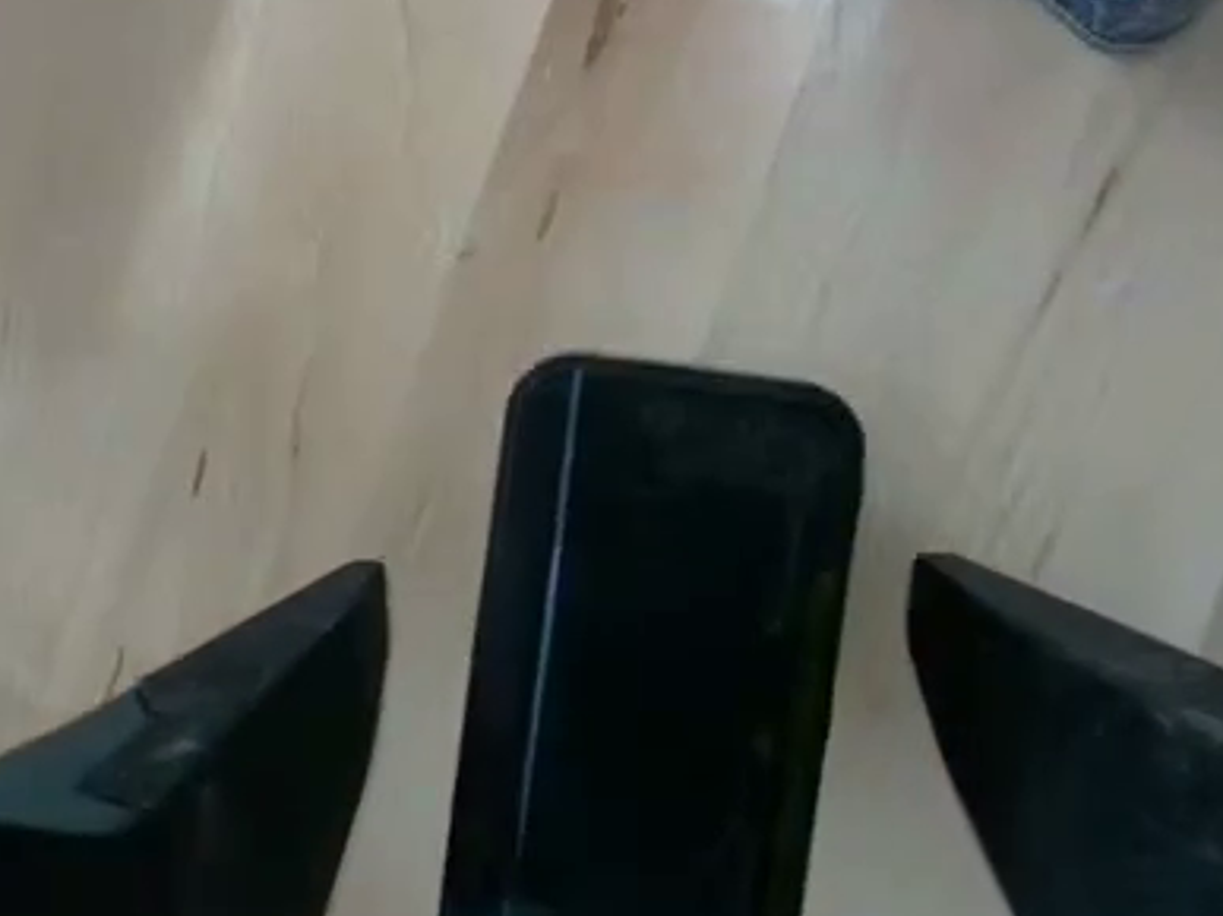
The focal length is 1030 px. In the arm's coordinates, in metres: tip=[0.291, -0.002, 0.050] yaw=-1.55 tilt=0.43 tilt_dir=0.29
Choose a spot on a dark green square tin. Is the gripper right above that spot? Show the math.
Dark green square tin: at (681, 705)
Where the gripper would land: (639, 606)
Gap right in the image ≈ 0.004 m
Gap up in the image ≈ -0.004 m
Image right, in the arm's axes = (cos(yaw), sin(yaw)) = (cos(-1.55), sin(-1.55)) = (0.021, -1.000)
Image up, in the arm's axes = (-sin(yaw), cos(yaw)) = (1.000, 0.021)
Move = gap right · image right + gap up · image up = 0.004 · (0.021, -1.000) + (-0.004) · (1.000, 0.021) = (-0.004, -0.004) m
Goal = tip + move = (0.291, -0.002) + (-0.004, -0.004) = (0.287, -0.006) m
Length of the move = √((-0.004)² + (-0.004)²) = 0.006 m
Lined up (within 0.02 m)? 0.006 < 0.02, so yes
